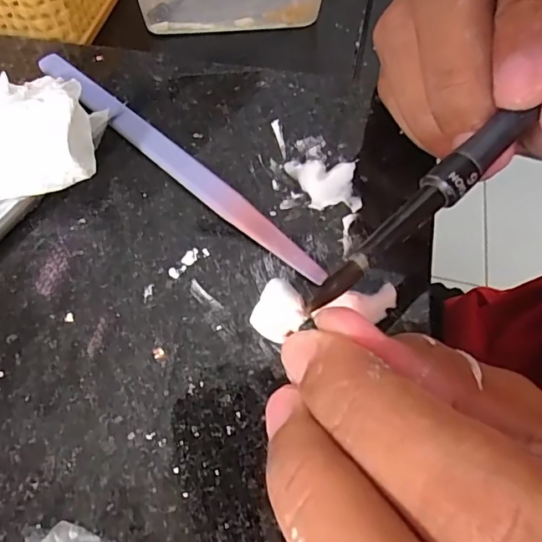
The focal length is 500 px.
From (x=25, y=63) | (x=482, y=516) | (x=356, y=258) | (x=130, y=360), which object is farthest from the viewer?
(x=25, y=63)

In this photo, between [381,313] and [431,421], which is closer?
[431,421]

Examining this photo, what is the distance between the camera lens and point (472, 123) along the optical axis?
0.126 metres

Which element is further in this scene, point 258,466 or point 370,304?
point 370,304

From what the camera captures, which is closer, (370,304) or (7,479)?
(7,479)

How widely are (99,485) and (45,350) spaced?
0.038 meters

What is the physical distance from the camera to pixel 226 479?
0.396 ft

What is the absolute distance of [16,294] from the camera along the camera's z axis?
0.140m

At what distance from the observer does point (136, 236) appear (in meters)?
0.151

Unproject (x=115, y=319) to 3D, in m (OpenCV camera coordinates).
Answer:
(-0.044, 0.013, 0.137)

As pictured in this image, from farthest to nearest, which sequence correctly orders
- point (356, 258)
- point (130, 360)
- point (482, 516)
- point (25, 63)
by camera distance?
point (25, 63) > point (130, 360) > point (356, 258) > point (482, 516)

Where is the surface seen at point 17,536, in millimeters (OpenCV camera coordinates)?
(-56, 59, 112)

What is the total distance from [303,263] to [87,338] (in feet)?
0.208

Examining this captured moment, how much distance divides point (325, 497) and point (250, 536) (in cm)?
4.8

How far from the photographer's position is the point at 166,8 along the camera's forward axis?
231 mm

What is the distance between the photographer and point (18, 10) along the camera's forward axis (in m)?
0.192

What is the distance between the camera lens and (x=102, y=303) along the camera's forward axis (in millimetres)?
140

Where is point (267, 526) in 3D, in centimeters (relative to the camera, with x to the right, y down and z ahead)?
(-0.2, 5.5, 11.7)

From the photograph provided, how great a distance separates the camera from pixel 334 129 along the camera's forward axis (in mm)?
174

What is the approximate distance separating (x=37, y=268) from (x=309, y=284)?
0.264ft

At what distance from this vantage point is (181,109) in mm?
177

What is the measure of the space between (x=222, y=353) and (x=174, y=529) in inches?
1.60

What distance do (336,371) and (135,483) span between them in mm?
61
